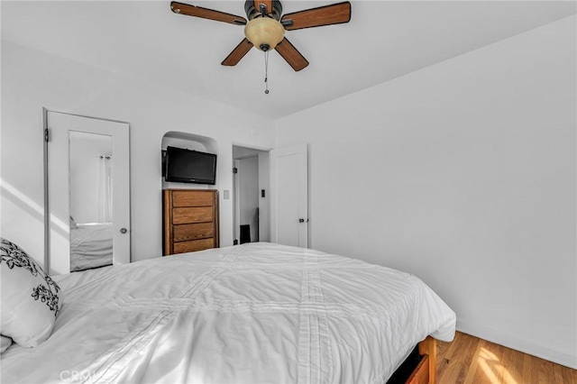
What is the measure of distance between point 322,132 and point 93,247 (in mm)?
2985

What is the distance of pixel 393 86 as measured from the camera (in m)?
2.78

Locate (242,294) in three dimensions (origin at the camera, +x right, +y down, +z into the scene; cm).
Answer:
(-21, 47, 114)

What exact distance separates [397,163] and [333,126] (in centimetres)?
104

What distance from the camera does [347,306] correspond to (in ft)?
3.36

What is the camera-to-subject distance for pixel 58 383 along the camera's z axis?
582mm

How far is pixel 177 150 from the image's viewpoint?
2.96 metres

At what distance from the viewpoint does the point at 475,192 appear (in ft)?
7.33

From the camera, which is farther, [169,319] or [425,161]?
[425,161]

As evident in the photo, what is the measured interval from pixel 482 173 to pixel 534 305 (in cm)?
111

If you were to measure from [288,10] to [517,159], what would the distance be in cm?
217

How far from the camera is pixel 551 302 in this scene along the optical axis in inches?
74.2

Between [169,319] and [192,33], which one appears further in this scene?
[192,33]

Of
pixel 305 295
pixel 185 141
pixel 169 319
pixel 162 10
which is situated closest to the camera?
pixel 169 319

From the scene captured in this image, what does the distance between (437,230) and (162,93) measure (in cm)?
335

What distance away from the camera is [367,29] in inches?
76.6

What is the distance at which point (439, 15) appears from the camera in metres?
1.82

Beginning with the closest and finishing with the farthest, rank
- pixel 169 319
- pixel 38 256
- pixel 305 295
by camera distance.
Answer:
1. pixel 169 319
2. pixel 305 295
3. pixel 38 256

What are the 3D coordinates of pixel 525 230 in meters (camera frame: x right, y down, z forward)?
(1.92, 0.31, 2.00)

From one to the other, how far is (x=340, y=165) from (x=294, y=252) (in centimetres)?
171

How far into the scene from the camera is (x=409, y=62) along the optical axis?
245cm

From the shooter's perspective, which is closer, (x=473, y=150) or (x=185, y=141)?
(x=473, y=150)

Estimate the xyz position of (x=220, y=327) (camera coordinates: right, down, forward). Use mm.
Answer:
(-235, 468, 851)
